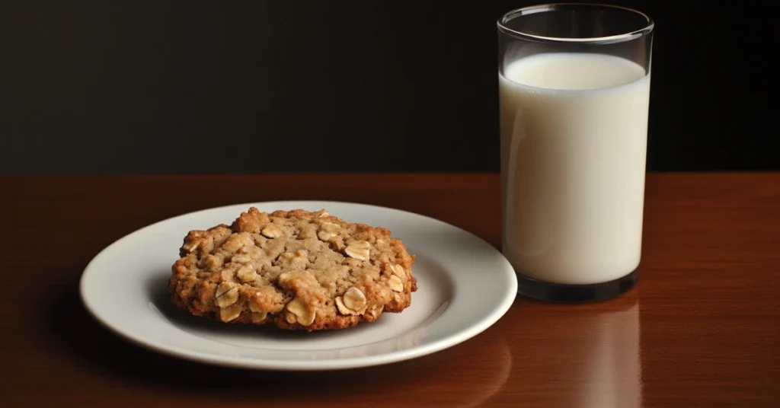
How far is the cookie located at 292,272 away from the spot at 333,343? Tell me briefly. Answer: Somewhere around 3.4 centimetres.
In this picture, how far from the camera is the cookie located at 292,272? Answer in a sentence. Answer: It's roughly 65.7 centimetres from the lens.
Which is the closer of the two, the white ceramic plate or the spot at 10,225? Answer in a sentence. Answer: The white ceramic plate is nearer the lens.
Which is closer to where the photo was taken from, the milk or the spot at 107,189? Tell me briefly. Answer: Looks like the milk.
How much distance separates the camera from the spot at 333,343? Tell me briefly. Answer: Close to 65.2 centimetres.
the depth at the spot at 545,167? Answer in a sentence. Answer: It's 69.4 centimetres away.
